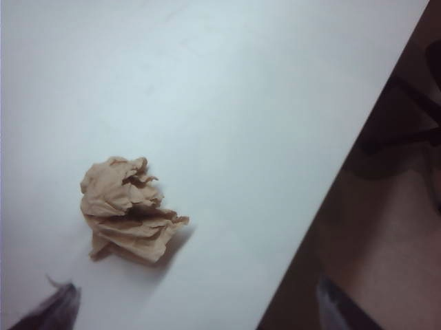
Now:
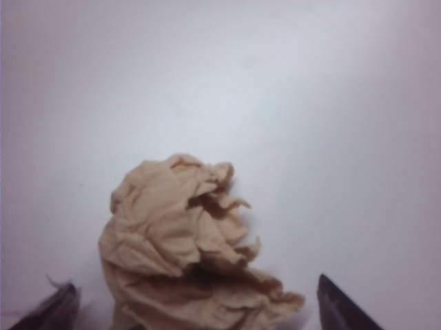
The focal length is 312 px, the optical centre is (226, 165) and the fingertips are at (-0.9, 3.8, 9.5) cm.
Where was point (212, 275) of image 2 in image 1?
[141, 215]
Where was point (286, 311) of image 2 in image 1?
[180, 224]
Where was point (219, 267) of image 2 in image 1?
[142, 209]
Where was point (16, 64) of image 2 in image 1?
out of view
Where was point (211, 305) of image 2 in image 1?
[142, 227]
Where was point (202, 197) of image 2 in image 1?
[129, 178]
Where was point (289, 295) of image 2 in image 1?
[180, 217]
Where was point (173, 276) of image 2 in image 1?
[121, 215]
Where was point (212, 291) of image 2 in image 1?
[142, 222]
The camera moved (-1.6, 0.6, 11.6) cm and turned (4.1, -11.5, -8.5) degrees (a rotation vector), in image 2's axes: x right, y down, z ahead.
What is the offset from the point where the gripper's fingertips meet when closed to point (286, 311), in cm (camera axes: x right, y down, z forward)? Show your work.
Same point in image 1: (180, 224)
Lens distortion: small
Corrected for the turn = (180, 224) rotated by (-4.1, 11.5, 8.5) degrees = (233, 244)
Parallax in y = 244 - 311 = -67 px
Pixels from centre = 244 - 165 = 79 px
Depth = (focal length · move down - pixels from centre · move ahead) / parallax = (312 · 0.6 - 79 · 11.6) / (-67) = (187.2 - 916.4) / (-67) = -729.2 / (-67) = 10.9 cm
Right of the camera = (x - centre x) · depth / focal length = (286 - 226) · 10.9 / 312 = 2.1 cm
Down from the camera = (y - centre y) · depth / focal length = (311 - 165) · 10.9 / 312 = 5.1 cm
From the fingertips = (right, down, depth) - fingertips = (2.1, 5.1, 10.9) - (-0.9, 3.8, 9.5) = (3.0, 1.3, 1.4) cm
Would closing now pinch that exact spot? maybe
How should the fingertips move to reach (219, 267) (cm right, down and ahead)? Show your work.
Same point in image 1: (142, 209)
Lens distortion: small
Corrected for the turn = (142, 209) rotated by (-4.1, 11.5, 8.5) degrees = (199, 222)
Parallax in y = 222 - 267 = -45 px
Pixels from centre = 222 - 165 = 57 px
Depth = (focal length · move down - pixels from centre · move ahead) / parallax = (312 · 0.6 - 57 · 11.6) / (-45) = (187.2 - 661.2) / (-45) = -474 / (-45) = 10.5 cm
Right of the camera = (x - centre x) · depth / focal length = (219 - 226) · 10.5 / 312 = -0.2 cm
Down from the camera = (y - centre y) · depth / focal length = (267 - 165) · 10.5 / 312 = 3.4 cm
From the fingertips = (right, down, depth) - fingertips = (-0.2, 3.4, 10.5) - (-0.9, 3.8, 9.5) = (0.7, -0.4, 1.0) cm
Would closing now pinch that exact spot? maybe
